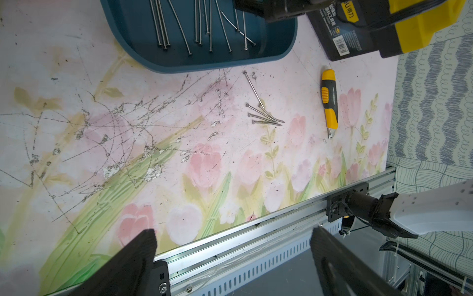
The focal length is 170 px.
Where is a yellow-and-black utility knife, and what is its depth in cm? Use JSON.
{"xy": [327, 85], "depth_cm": 37.3}
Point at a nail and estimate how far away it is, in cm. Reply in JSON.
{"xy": [189, 49], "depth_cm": 24.4}
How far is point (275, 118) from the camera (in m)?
0.336
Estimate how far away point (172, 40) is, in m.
0.233
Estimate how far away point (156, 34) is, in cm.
22.3
